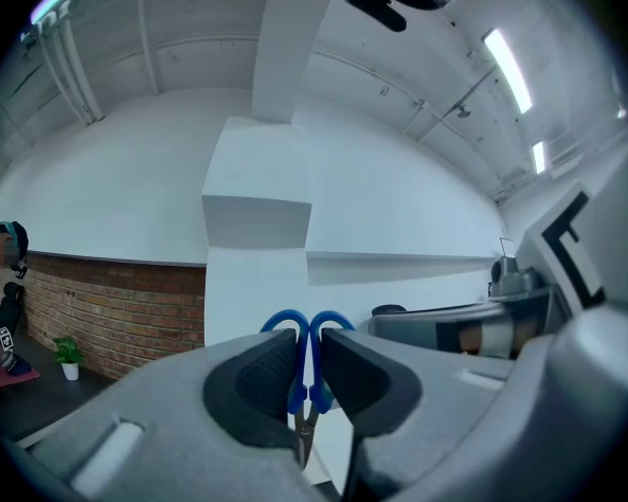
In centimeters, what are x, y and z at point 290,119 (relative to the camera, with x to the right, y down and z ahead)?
(-12.0, -70.6, 71.1)

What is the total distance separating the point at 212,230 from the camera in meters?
0.555

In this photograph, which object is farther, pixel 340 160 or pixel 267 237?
pixel 340 160

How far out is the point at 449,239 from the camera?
3.932ft

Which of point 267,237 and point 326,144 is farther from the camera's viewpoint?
point 326,144

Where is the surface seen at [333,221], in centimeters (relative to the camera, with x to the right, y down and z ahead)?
(10.1, -15.5, 83.5)

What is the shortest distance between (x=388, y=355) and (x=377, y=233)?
926 mm

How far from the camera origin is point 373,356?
6.6 cm

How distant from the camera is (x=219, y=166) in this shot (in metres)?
0.527

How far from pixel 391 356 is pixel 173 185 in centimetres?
104.8

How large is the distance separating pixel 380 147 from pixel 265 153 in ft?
3.907

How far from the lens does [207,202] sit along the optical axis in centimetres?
49.3

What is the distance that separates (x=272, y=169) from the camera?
595 millimetres

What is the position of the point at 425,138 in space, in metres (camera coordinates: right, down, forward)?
(1.529, -1.552, 1.681)

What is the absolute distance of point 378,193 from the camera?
40.80 inches

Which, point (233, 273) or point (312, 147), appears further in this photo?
point (312, 147)

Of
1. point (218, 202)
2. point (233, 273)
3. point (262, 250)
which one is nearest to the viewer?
point (218, 202)

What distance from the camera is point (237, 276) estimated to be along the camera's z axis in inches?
23.12

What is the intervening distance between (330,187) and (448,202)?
4.899ft

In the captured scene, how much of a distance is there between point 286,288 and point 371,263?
631mm

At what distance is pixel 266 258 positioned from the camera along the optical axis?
64.2cm

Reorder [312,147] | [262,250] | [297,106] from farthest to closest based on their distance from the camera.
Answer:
[297,106] → [312,147] → [262,250]

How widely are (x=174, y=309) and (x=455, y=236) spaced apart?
222.1 cm
